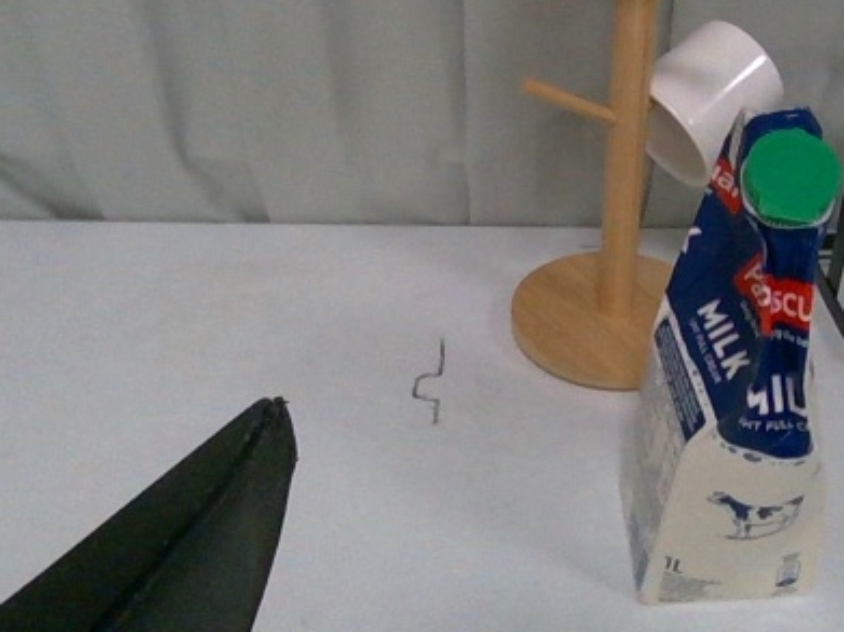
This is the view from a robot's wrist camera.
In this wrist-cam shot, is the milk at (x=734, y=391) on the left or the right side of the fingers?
Right.
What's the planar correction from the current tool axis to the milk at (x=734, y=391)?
Right: 5.8 centimeters, down: 13.8 centimeters.
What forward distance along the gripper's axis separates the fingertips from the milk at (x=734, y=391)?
Approx. 16.2 centimeters.
